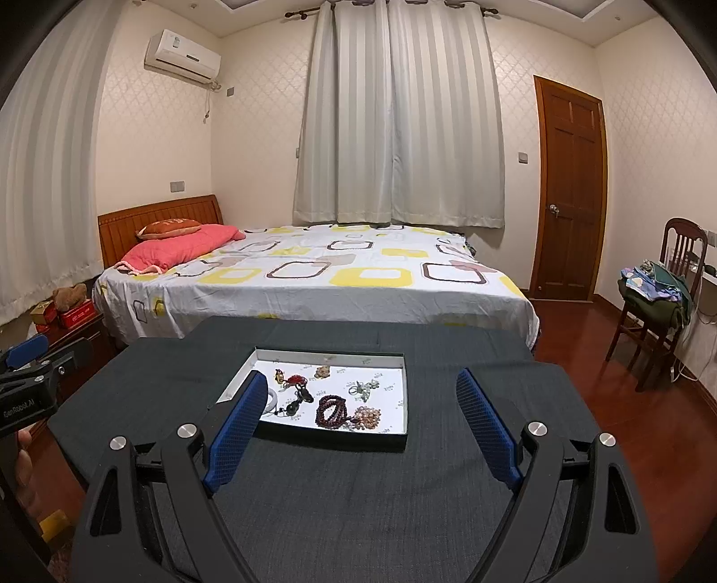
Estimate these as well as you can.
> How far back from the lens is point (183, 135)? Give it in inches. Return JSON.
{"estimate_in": 64.7}
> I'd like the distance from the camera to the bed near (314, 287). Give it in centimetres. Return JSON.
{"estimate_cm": 82.6}
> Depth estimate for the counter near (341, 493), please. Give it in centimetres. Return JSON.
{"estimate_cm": 29.4}
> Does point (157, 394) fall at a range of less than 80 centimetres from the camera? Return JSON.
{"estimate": true}
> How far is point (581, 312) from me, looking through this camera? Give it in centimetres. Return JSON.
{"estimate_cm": 187.9}
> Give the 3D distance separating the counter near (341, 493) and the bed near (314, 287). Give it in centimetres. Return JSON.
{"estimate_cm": 61.8}
